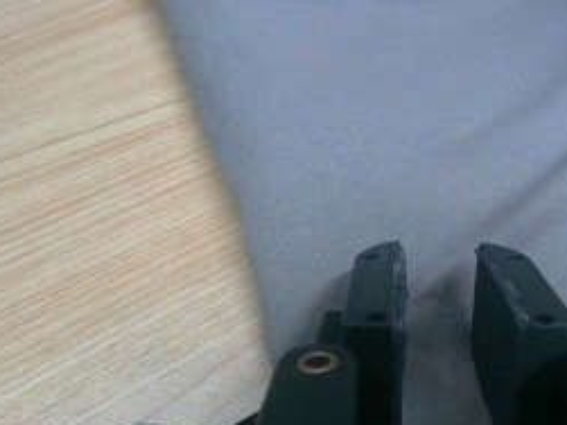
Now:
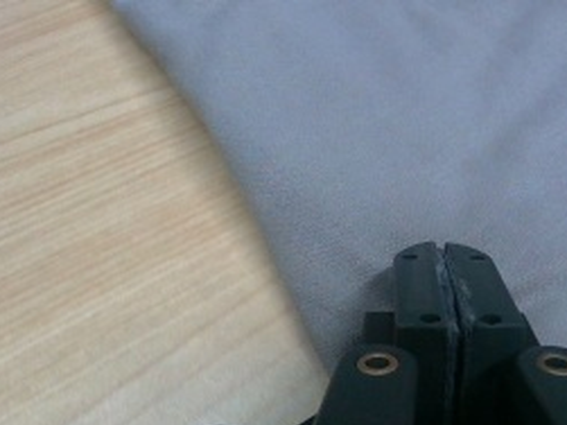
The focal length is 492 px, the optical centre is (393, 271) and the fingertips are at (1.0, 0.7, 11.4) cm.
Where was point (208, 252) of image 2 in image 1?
[230, 279]
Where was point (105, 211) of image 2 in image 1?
[122, 232]
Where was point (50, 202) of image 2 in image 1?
[66, 220]
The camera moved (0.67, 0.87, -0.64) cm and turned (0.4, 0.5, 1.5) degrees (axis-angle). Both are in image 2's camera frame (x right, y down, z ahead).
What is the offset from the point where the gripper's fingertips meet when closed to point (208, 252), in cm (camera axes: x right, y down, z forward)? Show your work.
Same point in image 1: (230, 279)
Lens distortion: small
Corrected for the turn = (230, 279) rotated by (-0.4, -0.5, -1.5) degrees = (226, 287)
Disparity in y = 287 - 252 = 35 px
Pixels from centre = 287 - 271 = 16 px
Depth = (focal length * move down - pixels from centre * move ahead) / disparity = (492 * 0.87 - 16 * (-0.64)) / 35 = (428.04 - (-10.24)) / 35 = 438.28 / 35 = 12.5 cm
Right of the camera = (x - centre x) * depth / focal length = (208 - 393) * 12.5 / 492 = -4.7 cm
Down from the camera = (y - centre y) * depth / focal length = (252 - 271) * 12.5 / 492 = -0.5 cm
Offset = (right, down, depth) - fingertips = (-4.7, -0.5, 12.5) - (1.0, 0.7, 11.4) = (-5.7, -1.2, 1.1) cm
If I closed now, would that point be between the fingertips? no
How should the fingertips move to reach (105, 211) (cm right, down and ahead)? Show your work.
Same point in image 1: (122, 232)
Lens distortion: small
Corrected for the turn = (122, 232) rotated by (-0.4, -0.5, -1.5) degrees = (116, 242)
Disparity in y = 242 - 211 = 31 px
Pixels from centre = 242 - 271 = -29 px
Depth = (focal length * move down - pixels from centre * move ahead) / disparity = (492 * 0.87 - (-29) * (-0.64)) / 31 = (428.04 - 18.56) / 31 = 409.48 / 31 = 13.2 cm
Right of the camera = (x - centre x) * depth / focal length = (105 - 393) * 13.2 / 492 = -7.7 cm
Down from the camera = (y - centre y) * depth / focal length = (211 - 271) * 13.2 / 492 = -1.6 cm
Offset = (right, down, depth) - fingertips = (-7.7, -1.6, 13.2) - (1.0, 0.7, 11.4) = (-8.7, -2.3, 1.8) cm
If I closed now, would that point be between the fingertips? no
